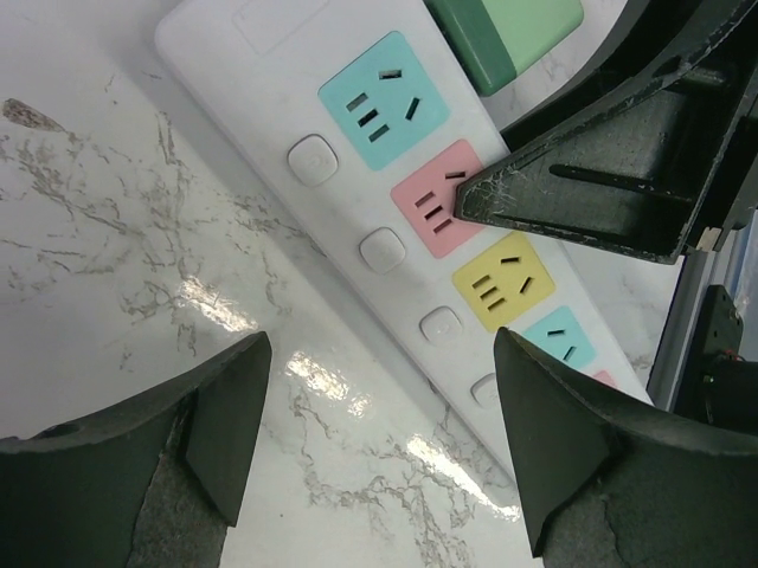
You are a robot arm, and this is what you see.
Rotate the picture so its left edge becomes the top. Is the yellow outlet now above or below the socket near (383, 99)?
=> below
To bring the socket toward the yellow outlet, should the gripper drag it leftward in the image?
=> no
